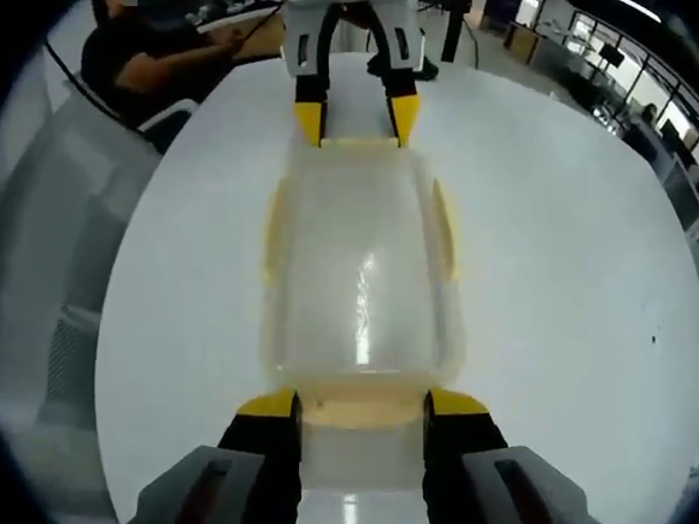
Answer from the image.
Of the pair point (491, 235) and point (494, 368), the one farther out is point (491, 235).
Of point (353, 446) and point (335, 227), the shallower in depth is point (353, 446).
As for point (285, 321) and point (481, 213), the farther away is point (481, 213).
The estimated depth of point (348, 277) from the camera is 146 millimeters.
